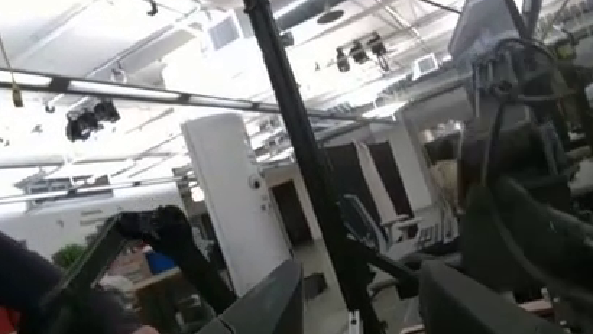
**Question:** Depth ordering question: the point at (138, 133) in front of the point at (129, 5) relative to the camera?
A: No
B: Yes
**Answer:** A: No

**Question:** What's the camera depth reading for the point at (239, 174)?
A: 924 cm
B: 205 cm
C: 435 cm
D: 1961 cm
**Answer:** C: 435 cm

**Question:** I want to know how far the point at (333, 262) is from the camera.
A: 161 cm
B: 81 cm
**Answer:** B: 81 cm

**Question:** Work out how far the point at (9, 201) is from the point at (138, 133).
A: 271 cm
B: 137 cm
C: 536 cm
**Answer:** B: 137 cm

